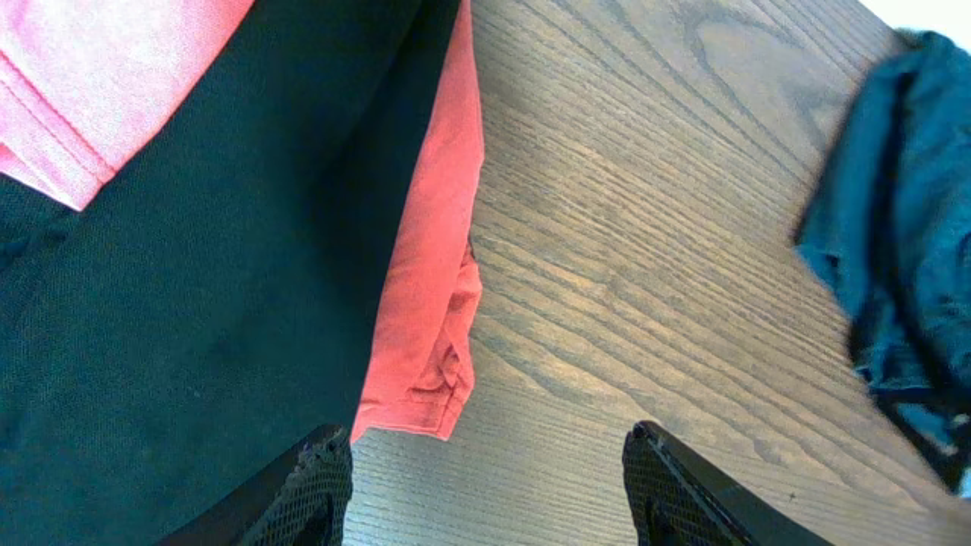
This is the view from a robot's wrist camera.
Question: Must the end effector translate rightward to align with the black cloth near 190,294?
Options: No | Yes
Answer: No

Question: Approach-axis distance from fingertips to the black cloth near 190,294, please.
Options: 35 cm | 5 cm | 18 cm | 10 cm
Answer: 10 cm

